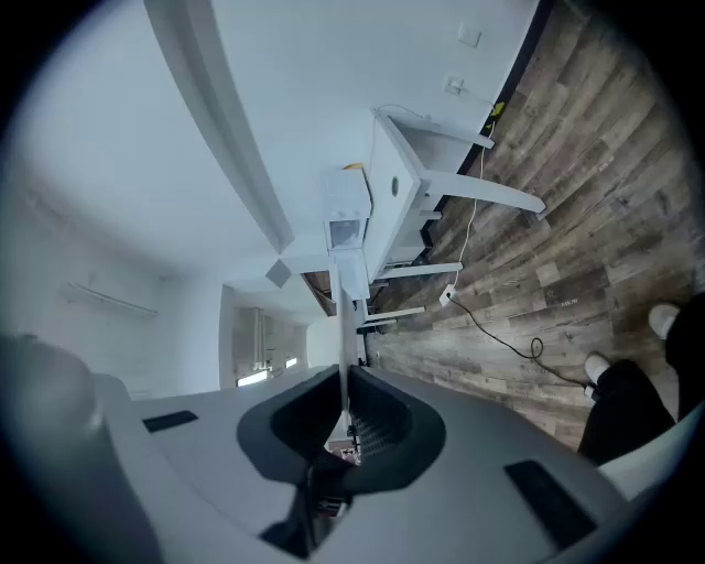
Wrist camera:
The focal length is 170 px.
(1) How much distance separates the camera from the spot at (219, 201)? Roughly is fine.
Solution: About 75 cm from the camera.
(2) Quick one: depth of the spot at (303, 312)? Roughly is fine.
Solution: Roughly 422 cm.
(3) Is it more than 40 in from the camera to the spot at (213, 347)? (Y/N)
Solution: Y
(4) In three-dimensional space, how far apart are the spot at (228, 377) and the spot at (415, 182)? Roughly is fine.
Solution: Approximately 204 cm.
